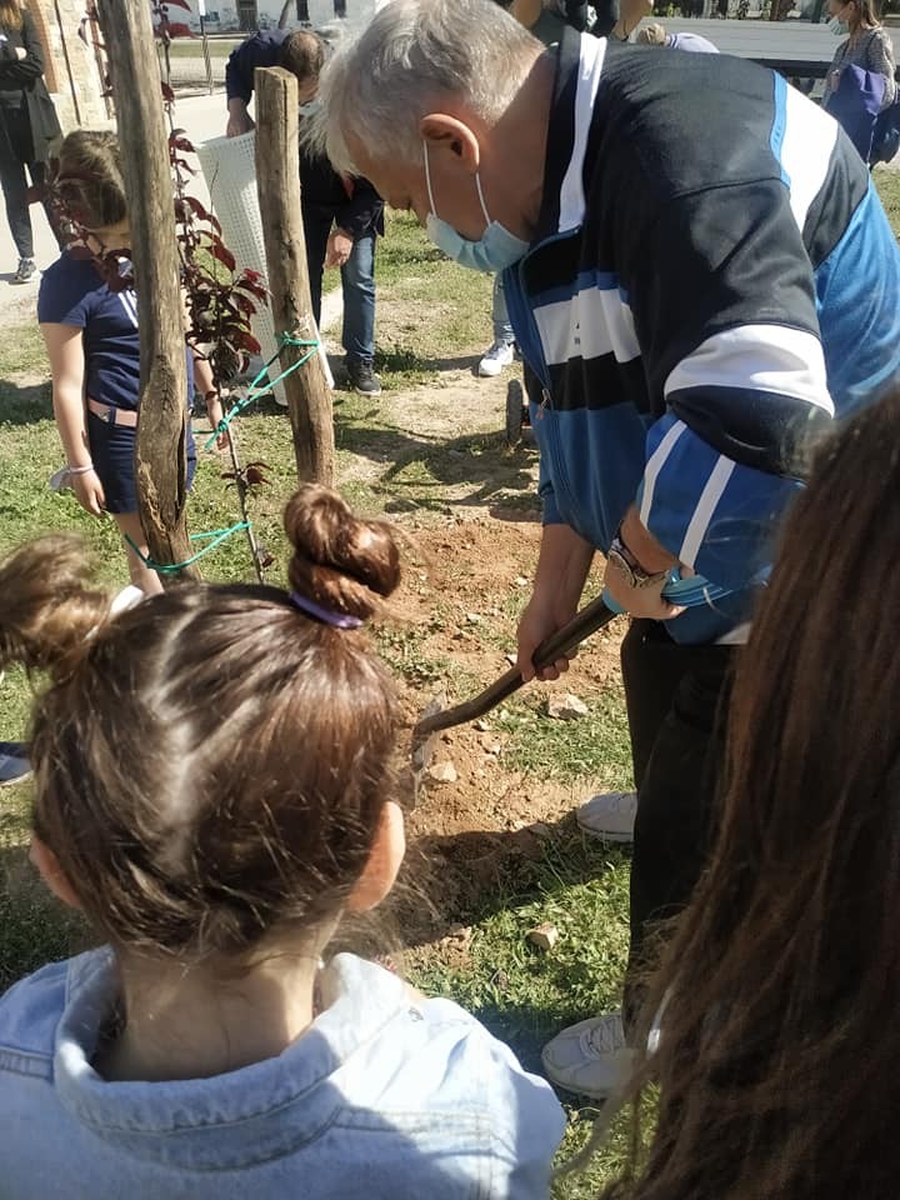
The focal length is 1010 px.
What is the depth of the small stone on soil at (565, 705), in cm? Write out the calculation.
Edges: (547, 710), (587, 707)
Actual size ≈ 13.6 cm
Size in pixels = sqrt((587 - 547)^2 + (710 - 707)^2) = 40 px
Distance from the camera = focal length * actual size / size in pixels = 1010 * 13.6 / 40 = 343.4 cm
